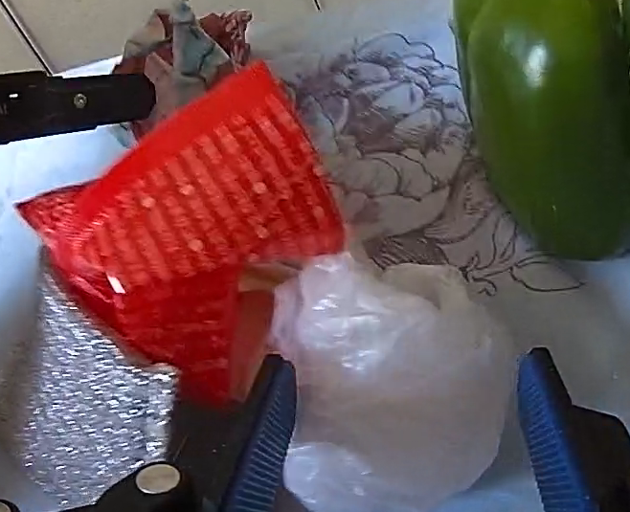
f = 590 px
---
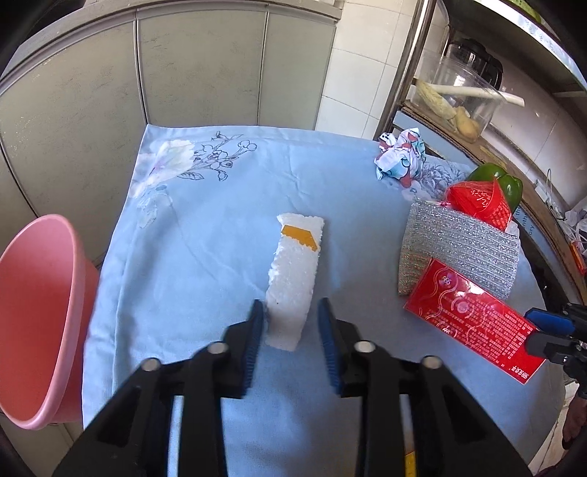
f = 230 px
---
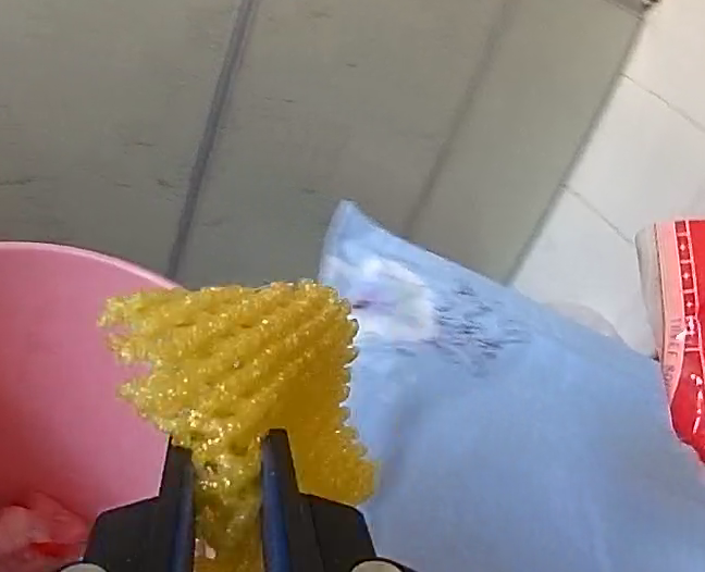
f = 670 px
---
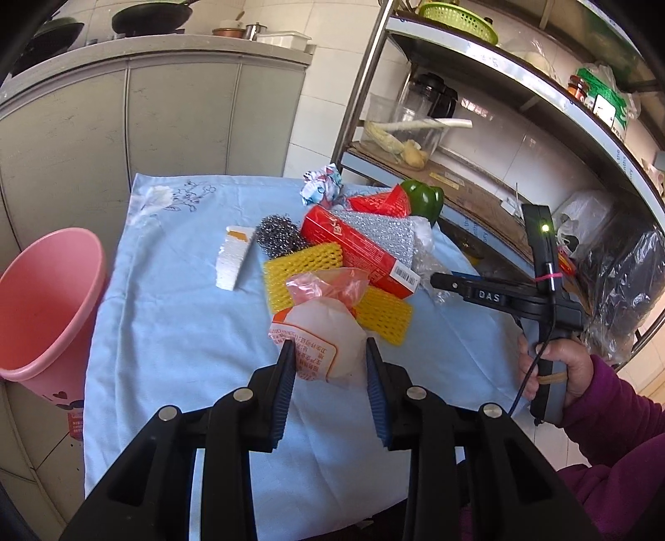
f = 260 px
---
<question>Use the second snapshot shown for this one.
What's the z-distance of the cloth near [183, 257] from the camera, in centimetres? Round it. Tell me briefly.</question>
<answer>15 cm from the camera.</answer>
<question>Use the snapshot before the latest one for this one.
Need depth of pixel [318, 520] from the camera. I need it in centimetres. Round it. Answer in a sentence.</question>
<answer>That's 10 cm.</answer>
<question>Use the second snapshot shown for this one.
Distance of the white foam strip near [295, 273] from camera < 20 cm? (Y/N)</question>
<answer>Y</answer>
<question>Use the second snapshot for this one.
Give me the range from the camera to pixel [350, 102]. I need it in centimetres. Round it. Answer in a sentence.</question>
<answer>I'd say 80 cm.</answer>
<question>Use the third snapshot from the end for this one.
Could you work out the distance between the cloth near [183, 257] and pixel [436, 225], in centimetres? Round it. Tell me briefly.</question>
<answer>Approximately 20 cm.</answer>
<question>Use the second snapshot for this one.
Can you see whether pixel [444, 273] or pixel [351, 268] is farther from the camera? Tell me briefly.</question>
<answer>Looks like pixel [351, 268].</answer>
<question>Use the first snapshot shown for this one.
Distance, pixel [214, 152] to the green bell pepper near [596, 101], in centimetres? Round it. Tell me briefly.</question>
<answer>Somewhere around 8 cm.</answer>
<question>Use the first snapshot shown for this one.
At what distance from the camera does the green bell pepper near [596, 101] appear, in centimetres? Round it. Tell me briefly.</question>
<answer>Depth: 11 cm.</answer>
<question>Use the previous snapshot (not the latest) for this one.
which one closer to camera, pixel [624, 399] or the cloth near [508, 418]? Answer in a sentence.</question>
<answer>That's the cloth near [508, 418].</answer>
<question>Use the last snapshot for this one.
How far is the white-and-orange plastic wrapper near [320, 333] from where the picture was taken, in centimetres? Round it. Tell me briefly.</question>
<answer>About 12 cm from the camera.</answer>
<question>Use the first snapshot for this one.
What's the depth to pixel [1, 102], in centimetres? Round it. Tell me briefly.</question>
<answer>14 cm, roughly.</answer>
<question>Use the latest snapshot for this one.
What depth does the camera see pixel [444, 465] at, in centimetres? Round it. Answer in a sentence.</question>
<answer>I'd estimate 5 cm.</answer>
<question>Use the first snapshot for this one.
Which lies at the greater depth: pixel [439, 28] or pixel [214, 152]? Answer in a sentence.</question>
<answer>My answer is pixel [439, 28].</answer>
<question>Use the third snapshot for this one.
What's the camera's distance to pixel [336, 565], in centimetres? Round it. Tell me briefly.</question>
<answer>9 cm or so.</answer>
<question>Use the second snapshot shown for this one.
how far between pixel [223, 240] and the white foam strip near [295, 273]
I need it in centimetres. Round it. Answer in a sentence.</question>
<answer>My estimate is 6 cm.</answer>
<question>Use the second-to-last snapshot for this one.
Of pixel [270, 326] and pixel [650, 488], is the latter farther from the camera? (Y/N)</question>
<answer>Y</answer>
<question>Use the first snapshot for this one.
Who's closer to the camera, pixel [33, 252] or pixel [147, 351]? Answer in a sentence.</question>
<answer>The closer one is pixel [147, 351].</answer>
